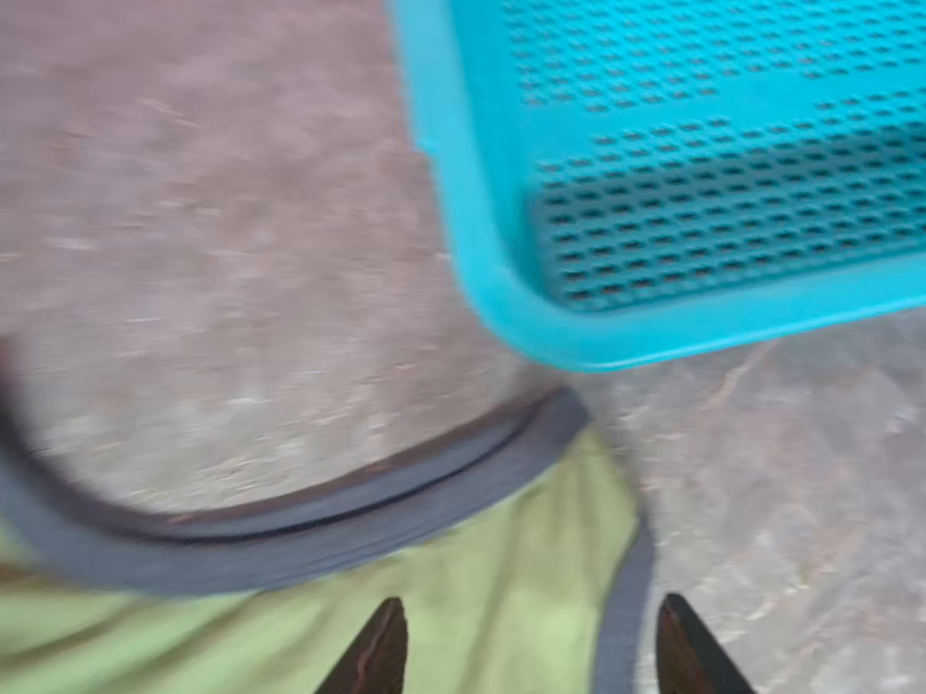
Horizontally in the image, the teal basket at (749, 130) is, relative to the green cloth at (9, 681), to the right.
Gripper direction (vertical, image) to get away from the teal basket at (749, 130): down.
The way the green cloth at (9, 681) must go, vertically in the frame, to land at the teal basket at (749, 130) is up.
